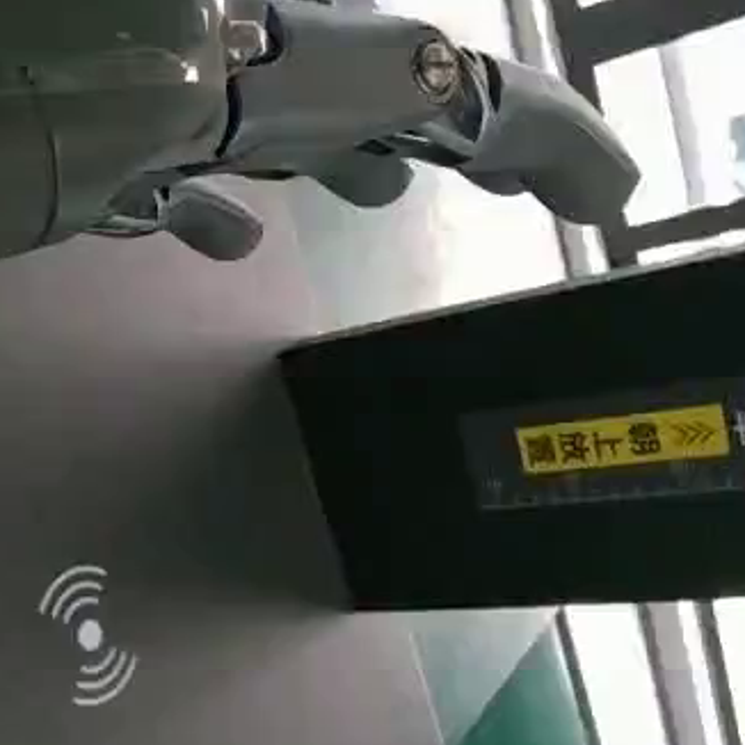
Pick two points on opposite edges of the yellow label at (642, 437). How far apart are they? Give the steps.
Real size ≈ 8.8 cm
Opposite edges: (520, 450), (725, 429)
Size in the image = √((725 - 520)² + (450 - 429)²) = 206 px
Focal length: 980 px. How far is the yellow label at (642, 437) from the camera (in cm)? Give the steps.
Depth = focal length × real size / size in the image = 980 × 8.8 / 206 = 41.9 cm
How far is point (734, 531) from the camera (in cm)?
40.2
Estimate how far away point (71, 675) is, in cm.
36.0
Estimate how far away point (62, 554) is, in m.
0.37
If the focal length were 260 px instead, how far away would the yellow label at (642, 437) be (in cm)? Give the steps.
Depth = focal length × real size / size in the image = 260 × 8.8 / 206 = 11.1 cm
